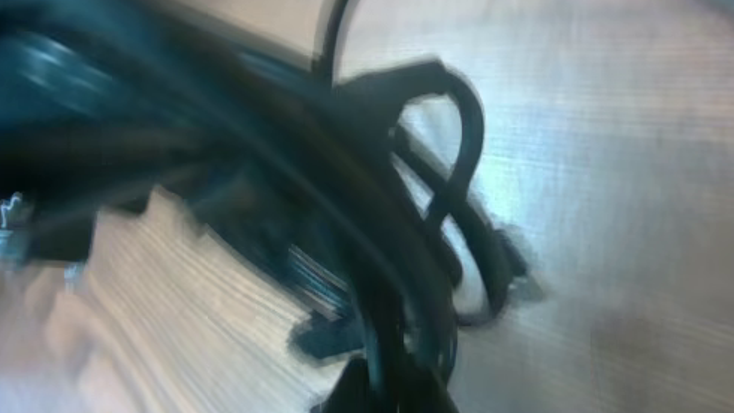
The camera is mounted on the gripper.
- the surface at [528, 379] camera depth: 0.179 m
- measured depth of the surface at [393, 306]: 0.088 m
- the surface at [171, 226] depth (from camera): 0.398 m
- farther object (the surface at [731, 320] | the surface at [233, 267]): The surface at [233, 267]
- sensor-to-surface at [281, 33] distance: 0.379 m
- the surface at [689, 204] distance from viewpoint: 0.160 m
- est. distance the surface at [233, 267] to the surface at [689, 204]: 0.260 m
